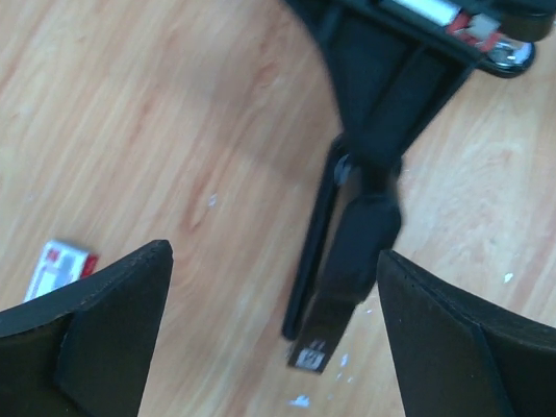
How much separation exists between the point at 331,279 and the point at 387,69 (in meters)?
0.10

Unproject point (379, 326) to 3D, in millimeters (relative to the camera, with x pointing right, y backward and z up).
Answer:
(71, -285, -82)

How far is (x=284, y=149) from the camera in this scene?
1.034 feet

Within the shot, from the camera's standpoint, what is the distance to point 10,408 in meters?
0.06

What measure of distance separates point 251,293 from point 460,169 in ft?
0.58

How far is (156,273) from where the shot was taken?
13.4 centimetres

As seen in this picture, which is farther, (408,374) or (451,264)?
(451,264)

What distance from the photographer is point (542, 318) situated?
0.884 feet

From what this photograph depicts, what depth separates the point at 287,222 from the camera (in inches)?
12.05

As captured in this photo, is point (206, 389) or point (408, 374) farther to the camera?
point (206, 389)

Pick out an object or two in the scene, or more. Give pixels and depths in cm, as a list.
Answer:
- staples [419,0]: 15.1 cm
- small red-and-white box [59,266]: 31.2 cm
- white label [309,354]: 24.0 cm

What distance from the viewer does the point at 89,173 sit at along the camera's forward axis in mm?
338

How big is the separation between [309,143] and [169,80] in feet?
0.43

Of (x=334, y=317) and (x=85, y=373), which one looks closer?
(x=85, y=373)

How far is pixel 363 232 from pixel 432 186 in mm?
143

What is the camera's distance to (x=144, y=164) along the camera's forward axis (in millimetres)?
332

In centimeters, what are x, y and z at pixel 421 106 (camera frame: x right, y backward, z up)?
(6.6, -18.6, 4.7)

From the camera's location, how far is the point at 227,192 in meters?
0.32
